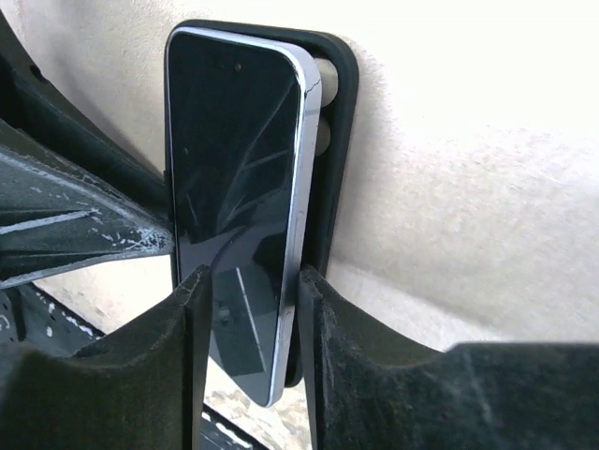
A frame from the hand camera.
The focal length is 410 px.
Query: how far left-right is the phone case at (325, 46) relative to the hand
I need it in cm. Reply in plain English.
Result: To line the gripper up with the phone case at (325, 46), it needs to move 2.2 cm to the right.
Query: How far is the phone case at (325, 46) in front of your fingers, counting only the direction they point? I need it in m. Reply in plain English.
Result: The axial distance from the jaws to the phone case at (325, 46) is 0.040 m.
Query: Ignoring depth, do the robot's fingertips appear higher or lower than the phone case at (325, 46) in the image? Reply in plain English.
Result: In the image, the robot's fingertips appear lower than the phone case at (325, 46).
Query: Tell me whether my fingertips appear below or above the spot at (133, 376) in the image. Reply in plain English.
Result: In the image, the fingertips are above the spot at (133, 376).
